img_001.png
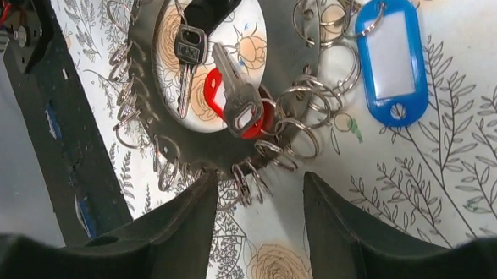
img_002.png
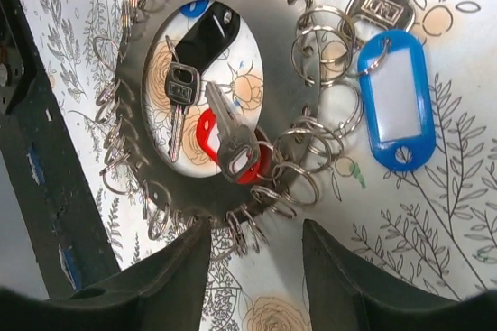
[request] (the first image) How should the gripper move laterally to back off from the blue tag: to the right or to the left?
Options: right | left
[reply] left
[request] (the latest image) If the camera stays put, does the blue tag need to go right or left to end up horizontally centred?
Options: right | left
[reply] left
